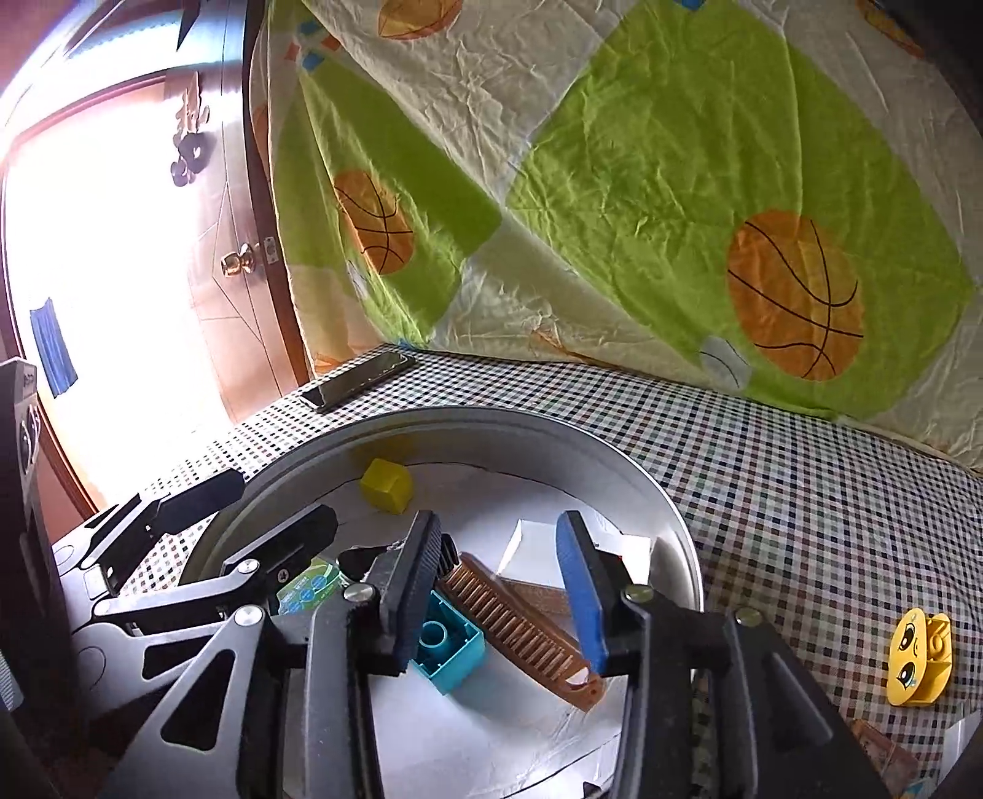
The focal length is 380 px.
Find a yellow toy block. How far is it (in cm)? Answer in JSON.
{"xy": [387, 484], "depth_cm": 25.0}
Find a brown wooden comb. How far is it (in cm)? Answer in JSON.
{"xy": [513, 625], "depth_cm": 16.5}
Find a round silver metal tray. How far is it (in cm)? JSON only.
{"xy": [537, 447], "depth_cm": 25.6}
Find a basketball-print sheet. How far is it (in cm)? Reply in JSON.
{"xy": [725, 195], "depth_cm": 24.0}
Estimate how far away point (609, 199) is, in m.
0.301
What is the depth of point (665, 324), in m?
0.357
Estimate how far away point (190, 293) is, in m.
0.894
